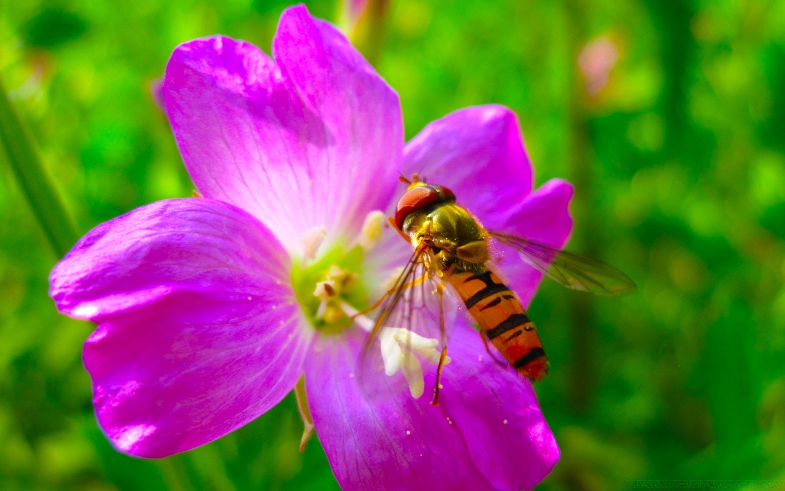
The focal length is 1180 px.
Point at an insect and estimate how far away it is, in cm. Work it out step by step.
Location: (476, 278)
Edge pixels: (391, 224), (629, 292)
Size in the image = √((629 - 391)² + (292 - 224)²) = 248 px
Actual size ≈ 1.1 cm
Distance = focal length × actual size / size in the image = 1180 × 1.1 / 248 = 5.2 cm
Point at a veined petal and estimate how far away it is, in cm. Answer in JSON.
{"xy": [182, 323], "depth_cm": 4.8}
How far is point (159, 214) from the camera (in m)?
0.05
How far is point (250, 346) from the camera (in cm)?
5.0
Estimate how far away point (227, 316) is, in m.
0.05
